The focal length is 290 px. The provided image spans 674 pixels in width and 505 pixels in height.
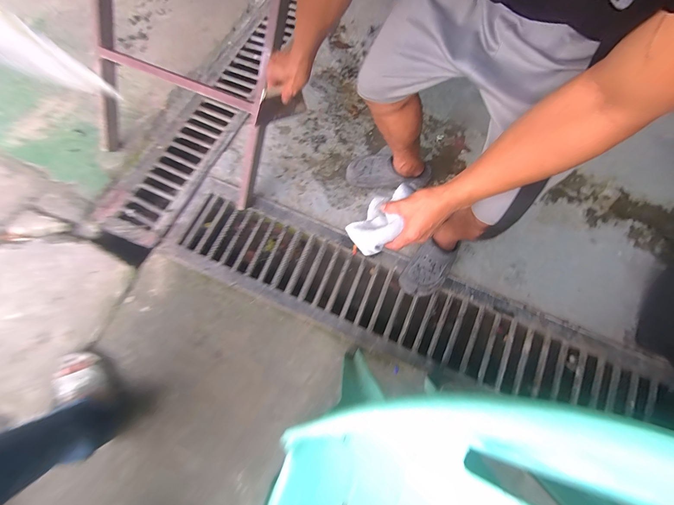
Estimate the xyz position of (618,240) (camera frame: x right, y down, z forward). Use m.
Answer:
(0.929, -0.041, 0.947)

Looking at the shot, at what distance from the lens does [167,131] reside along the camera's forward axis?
3.690 feet

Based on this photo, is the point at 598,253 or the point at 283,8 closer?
the point at 283,8

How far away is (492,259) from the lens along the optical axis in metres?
0.937

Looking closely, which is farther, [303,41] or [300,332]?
[300,332]

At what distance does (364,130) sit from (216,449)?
3.792 feet

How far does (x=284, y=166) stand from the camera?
105.5cm

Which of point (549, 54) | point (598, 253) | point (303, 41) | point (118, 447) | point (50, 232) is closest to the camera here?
point (549, 54)

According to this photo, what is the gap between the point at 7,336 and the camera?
2.921ft

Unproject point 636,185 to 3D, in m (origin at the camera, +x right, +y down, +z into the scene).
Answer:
(1.055, -0.235, 1.009)

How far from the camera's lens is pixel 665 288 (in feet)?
2.746

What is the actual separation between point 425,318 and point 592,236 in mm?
628

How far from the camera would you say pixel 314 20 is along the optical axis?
1.485ft

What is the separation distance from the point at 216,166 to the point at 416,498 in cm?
109.8

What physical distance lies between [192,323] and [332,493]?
2.139ft

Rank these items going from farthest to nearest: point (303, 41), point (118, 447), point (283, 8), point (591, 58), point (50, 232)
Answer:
1. point (50, 232)
2. point (118, 447)
3. point (283, 8)
4. point (303, 41)
5. point (591, 58)

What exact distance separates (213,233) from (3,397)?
30.33 inches

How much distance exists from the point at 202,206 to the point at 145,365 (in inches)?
20.96

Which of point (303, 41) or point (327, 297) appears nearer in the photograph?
point (303, 41)

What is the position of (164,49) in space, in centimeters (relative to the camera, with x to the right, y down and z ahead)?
(-74.8, -88.1, 124.1)

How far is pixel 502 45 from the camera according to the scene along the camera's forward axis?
464mm

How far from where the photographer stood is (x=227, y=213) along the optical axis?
1013 millimetres

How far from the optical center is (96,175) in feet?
3.684
